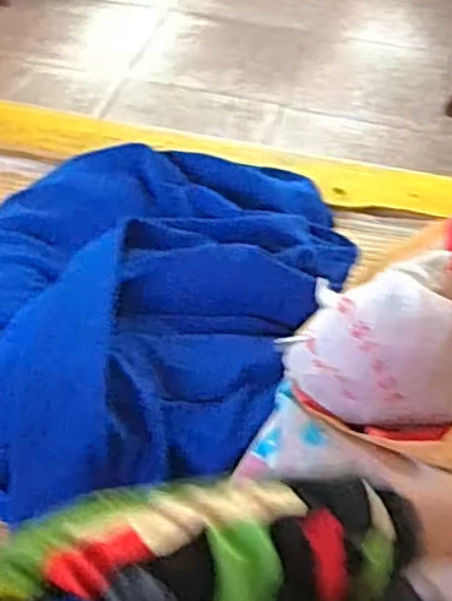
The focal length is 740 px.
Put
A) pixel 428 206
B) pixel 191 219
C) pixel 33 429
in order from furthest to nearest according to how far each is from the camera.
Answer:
pixel 428 206 → pixel 191 219 → pixel 33 429

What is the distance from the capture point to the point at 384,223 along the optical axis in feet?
4.060

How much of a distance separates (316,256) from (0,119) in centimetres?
69.9

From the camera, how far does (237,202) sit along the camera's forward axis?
3.573 feet

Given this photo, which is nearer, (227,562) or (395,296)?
(227,562)

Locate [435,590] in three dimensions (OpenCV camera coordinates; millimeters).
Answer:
(200, 277, 690)

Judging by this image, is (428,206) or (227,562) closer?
(227,562)

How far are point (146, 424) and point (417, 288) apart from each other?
1.024 feet

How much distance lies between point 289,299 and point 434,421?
24.9 centimetres

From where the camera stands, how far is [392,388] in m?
0.738

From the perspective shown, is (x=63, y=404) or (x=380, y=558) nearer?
(x=380, y=558)

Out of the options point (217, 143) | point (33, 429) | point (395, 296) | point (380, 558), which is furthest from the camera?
point (217, 143)

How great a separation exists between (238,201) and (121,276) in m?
0.274

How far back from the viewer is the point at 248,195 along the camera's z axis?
1.095 metres

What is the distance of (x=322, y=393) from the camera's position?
0.792 meters

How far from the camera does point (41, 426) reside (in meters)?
0.765

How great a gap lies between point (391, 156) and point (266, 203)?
1653 millimetres

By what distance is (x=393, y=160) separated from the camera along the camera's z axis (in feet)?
8.606

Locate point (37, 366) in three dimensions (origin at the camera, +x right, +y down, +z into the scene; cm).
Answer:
(-20.5, 7.3, 81.0)

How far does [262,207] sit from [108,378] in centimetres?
41.1

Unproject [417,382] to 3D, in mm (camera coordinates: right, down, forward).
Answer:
(193, 84, 745)

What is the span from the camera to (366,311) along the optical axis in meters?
0.692

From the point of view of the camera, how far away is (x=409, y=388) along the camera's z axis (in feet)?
2.444
